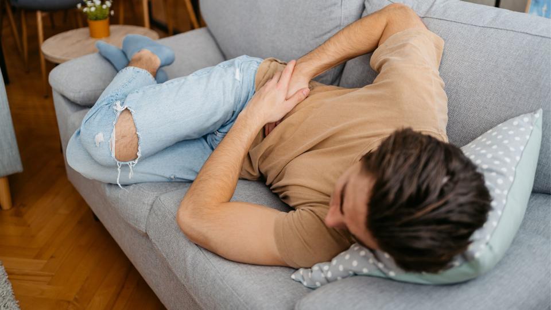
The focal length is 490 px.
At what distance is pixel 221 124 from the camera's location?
4.78 ft

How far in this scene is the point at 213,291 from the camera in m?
1.06

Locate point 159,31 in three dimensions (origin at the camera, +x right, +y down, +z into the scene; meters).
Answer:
(-0.91, -0.96, 3.86)

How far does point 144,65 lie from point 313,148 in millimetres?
680

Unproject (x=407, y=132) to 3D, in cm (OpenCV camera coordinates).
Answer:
(24, -4, 88)

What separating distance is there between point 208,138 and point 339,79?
478mm

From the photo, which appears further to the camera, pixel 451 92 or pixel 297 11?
pixel 297 11

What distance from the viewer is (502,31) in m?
1.21

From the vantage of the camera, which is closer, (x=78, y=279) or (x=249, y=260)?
(x=249, y=260)

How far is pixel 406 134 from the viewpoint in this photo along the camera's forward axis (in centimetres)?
88

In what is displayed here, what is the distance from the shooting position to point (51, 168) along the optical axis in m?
2.20

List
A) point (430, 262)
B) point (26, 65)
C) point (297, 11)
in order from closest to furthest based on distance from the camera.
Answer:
1. point (430, 262)
2. point (297, 11)
3. point (26, 65)

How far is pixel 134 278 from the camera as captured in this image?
1.67 meters

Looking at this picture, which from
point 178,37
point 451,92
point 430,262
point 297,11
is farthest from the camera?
point 178,37

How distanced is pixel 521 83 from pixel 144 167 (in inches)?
38.9

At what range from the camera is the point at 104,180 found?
1413mm

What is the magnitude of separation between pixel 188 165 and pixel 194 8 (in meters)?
2.37

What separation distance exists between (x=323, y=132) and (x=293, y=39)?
532 mm

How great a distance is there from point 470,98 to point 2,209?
5.80ft

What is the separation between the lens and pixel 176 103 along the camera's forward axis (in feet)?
4.40

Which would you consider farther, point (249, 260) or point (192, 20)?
point (192, 20)

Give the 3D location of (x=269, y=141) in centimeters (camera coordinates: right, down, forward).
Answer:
(-2, -4, 133)

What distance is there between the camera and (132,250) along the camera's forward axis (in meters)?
1.50
